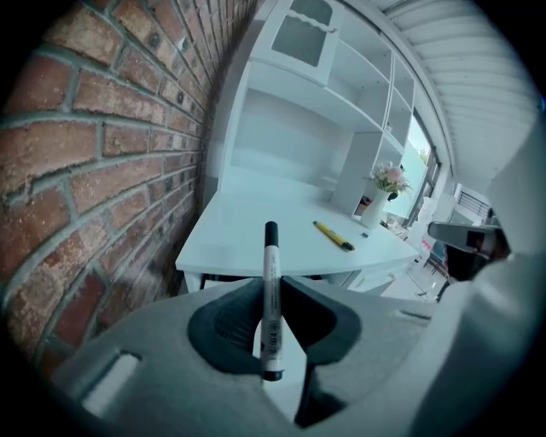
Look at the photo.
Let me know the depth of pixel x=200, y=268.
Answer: It's roughly 6.6 in from the lens.
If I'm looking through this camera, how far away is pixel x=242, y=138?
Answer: Pixel x=242, y=138 sits about 26.1 in away.
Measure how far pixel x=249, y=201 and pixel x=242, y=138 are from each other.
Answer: Straight line: 17.8 in.
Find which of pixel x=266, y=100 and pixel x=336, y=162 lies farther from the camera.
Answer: Pixel x=336, y=162, I'd say.
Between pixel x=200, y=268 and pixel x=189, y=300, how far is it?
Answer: Around 4.8 in.
